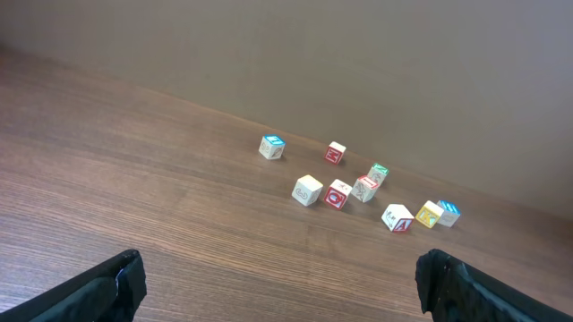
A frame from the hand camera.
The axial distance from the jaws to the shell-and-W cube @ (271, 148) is 384 mm.
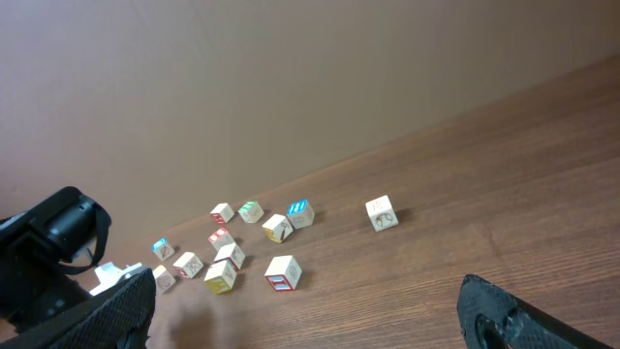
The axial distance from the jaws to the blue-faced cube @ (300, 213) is 334 mm.
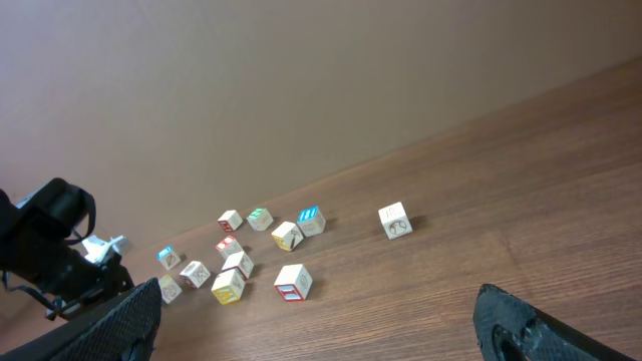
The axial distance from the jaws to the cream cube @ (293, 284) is 211 mm.
